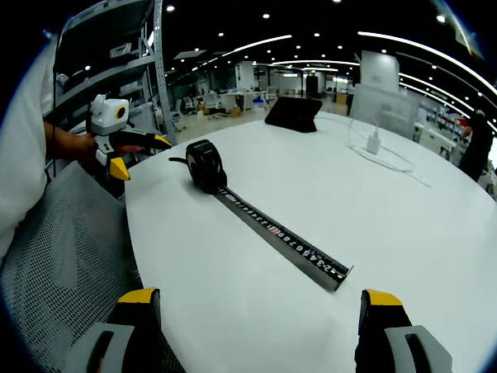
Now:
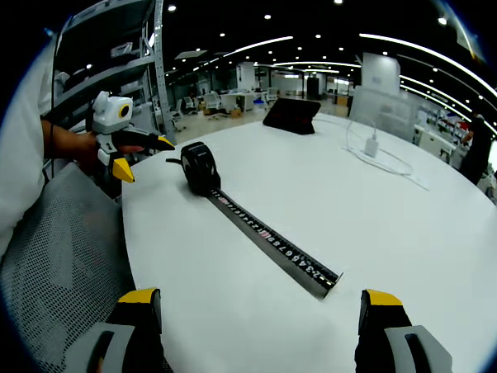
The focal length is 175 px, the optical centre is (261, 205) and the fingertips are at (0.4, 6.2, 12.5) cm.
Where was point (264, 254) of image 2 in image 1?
[274, 250]
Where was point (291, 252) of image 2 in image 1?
[302, 247]
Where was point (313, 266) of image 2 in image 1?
[323, 261]
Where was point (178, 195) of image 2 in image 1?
[183, 193]
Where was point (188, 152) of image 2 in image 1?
[194, 150]
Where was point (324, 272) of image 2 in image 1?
[335, 265]
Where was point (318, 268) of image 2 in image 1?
[328, 262]
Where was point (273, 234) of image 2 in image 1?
[283, 230]
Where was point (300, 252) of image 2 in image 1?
[311, 247]
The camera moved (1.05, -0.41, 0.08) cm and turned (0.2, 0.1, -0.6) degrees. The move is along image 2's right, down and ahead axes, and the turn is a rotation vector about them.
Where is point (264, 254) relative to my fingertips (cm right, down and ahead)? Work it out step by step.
Match in image 1: (274, 250)
Lens distortion: small
With the camera's turn undone = (274, 250) rotated by (-0.2, -0.1, 0.6) degrees = (273, 251)
Disparity in x = 273 - 264 = 9 px, too small to triangulate
Estimated depth ≈ 19.5 cm
Right of the camera ≈ 0.4 cm
Down from the camera ≈ 5.7 cm
From the fingertips = (right, down, depth) - fingertips = (0.4, 5.7, 19.5) - (0.4, 6.2, 12.5) = (0.0, -0.5, 7.0) cm
Between the fingers? no
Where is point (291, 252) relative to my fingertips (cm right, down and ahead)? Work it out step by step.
Match in image 1: (302, 247)
Lens distortion: small
With the camera's turn undone = (302, 247) rotated by (-0.2, -0.1, 0.6) degrees = (301, 248)
Disparity in x = 301 - 291 = 10 px
Pixels from centre = 301 - 261 = 40 px
Depth = (focal length · move right - pixels from centre · move ahead) / disparity = (175 · 1.05 - 40 · 0.08) / 10 = (183.75 - 3.2) / 10 = 180.55 / 10 = 18.1 cm
Right of the camera ≈ 3.3 cm
Down from the camera ≈ 5.1 cm
From the fingertips = (right, down, depth) - fingertips = (3.3, 5.1, 18.1) - (0.4, 6.2, 12.5) = (2.9, -1.1, 5.6) cm
Between the fingers? no
